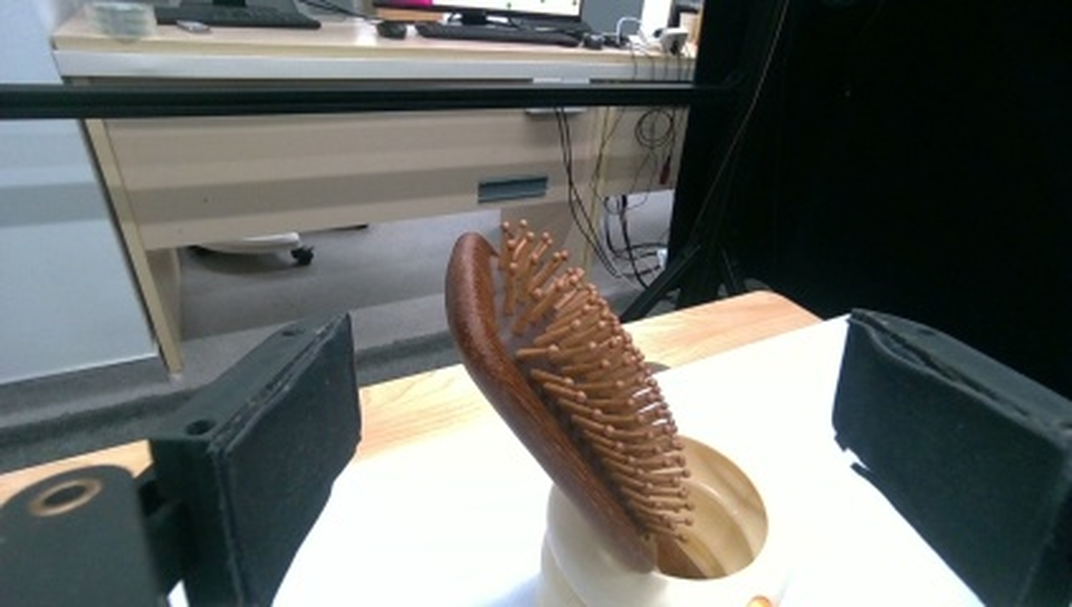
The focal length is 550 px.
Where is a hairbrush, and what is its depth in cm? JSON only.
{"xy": [552, 360], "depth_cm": 14.8}
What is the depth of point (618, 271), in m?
1.890
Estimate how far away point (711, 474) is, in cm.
25.4
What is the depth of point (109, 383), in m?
1.231
